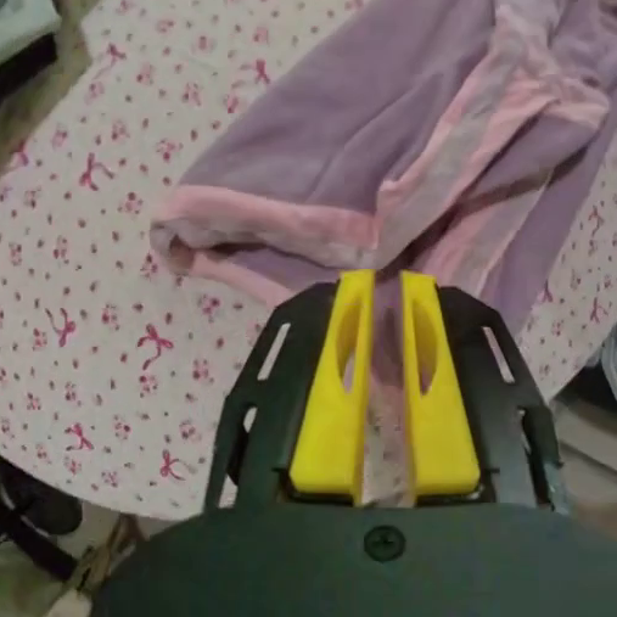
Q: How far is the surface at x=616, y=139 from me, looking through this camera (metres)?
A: It's roughly 0.252 metres from the lens.
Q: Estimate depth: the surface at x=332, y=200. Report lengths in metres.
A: 0.217 metres, roughly.
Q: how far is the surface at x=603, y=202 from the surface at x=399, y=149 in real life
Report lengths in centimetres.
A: The distance is about 24.9 centimetres.
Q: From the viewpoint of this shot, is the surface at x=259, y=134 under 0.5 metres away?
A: Yes
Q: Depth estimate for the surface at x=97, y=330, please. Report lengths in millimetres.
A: About 241 millimetres from the camera.
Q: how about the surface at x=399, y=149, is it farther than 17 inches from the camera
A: No
